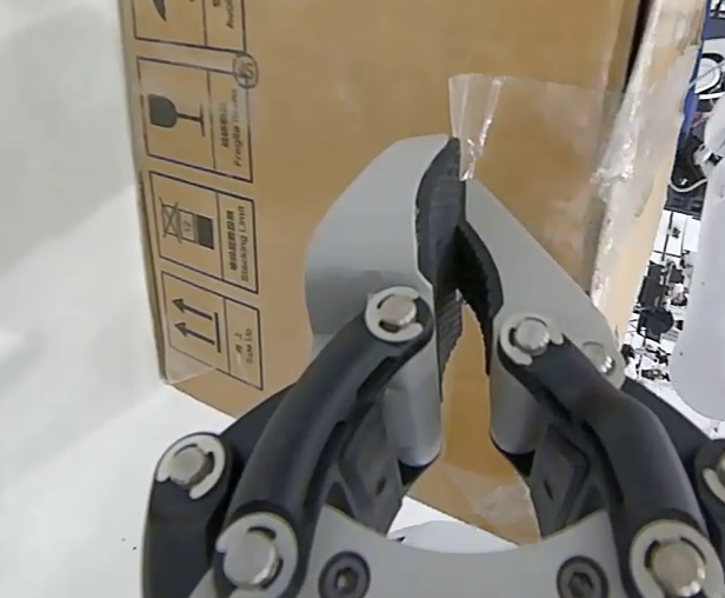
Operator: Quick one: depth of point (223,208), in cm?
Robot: 18.7 centimeters
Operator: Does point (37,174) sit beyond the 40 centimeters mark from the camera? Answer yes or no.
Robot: No
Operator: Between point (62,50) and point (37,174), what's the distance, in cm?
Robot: 3.8 centimeters
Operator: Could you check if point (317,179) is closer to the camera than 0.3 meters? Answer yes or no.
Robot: Yes
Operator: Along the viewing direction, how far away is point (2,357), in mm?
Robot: 191 millimeters
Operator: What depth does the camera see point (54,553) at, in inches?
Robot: 9.1 inches
